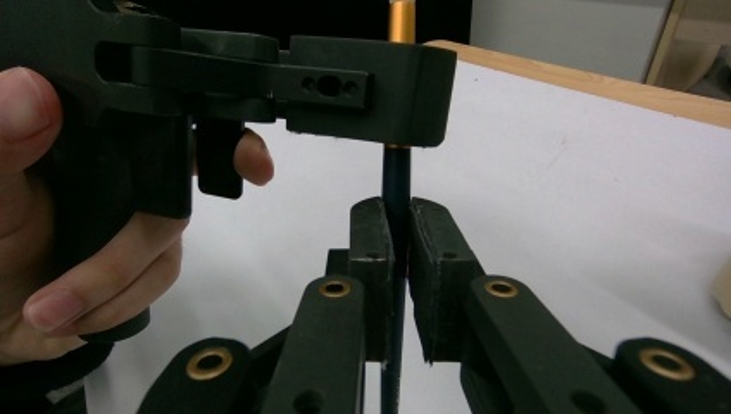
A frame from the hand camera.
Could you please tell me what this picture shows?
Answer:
A hand holds a dark device with a trigger around the upper part of a slim upright rod, while black gripper jaws sit on either side of the rod lower down.
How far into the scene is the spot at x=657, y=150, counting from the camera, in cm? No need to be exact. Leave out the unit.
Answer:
31
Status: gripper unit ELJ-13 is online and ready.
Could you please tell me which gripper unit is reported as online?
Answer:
Unit ELJ-13
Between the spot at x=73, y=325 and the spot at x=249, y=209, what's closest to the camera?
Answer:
spot at x=73, y=325
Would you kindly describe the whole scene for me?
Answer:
A slim dark rod with a gold-coloured upper part stands upright between two black gripper jaws in the foreground. On the left, a person's hand holds a dark device with a trigger, and the device's end surrounds the rod. Behind them is a white surface with a light brown edge, with a black area and a grey area beyond it.
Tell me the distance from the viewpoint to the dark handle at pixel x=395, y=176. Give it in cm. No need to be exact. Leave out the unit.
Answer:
9
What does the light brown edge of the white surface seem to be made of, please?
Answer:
It seems to be made of wood.
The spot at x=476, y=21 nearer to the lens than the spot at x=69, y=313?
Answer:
No.
